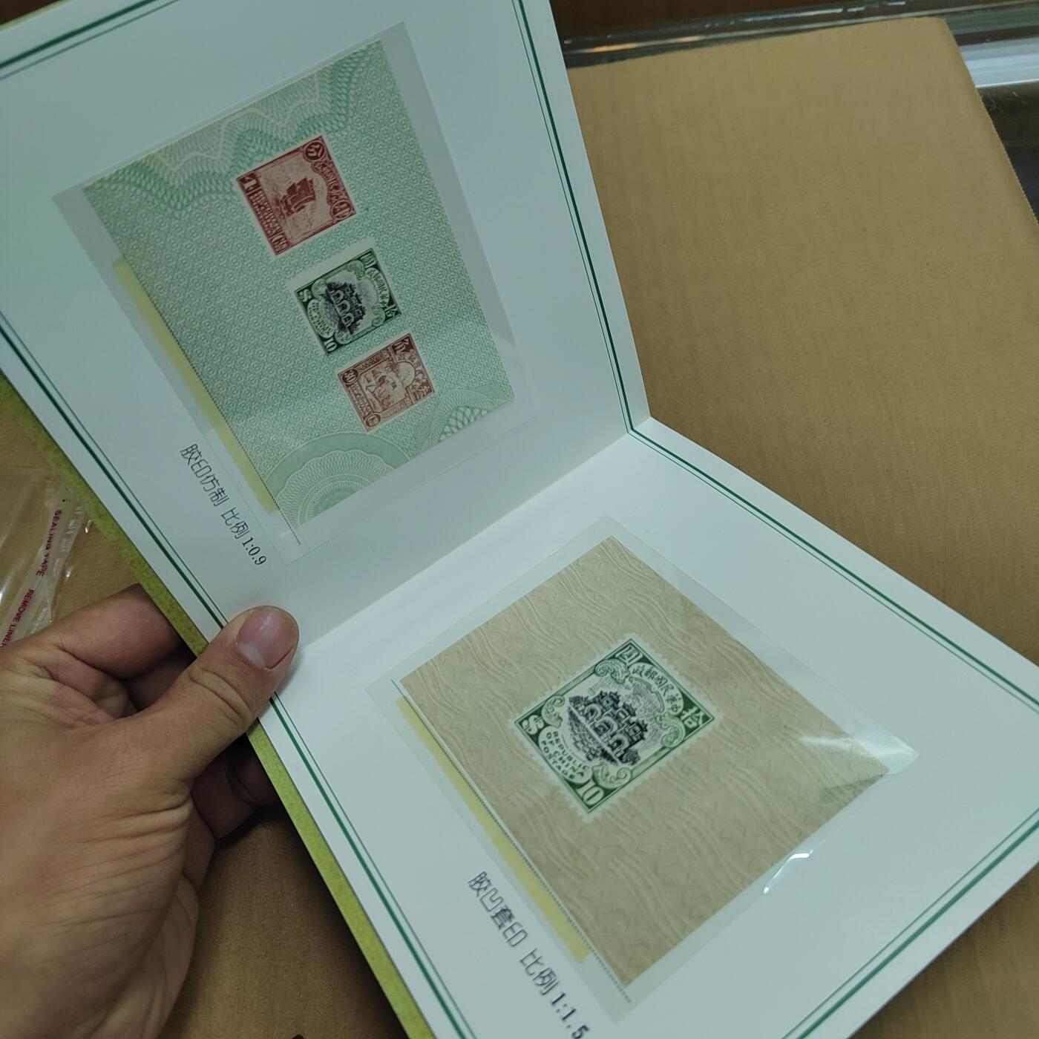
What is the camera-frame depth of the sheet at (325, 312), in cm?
22.1
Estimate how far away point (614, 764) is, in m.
0.22
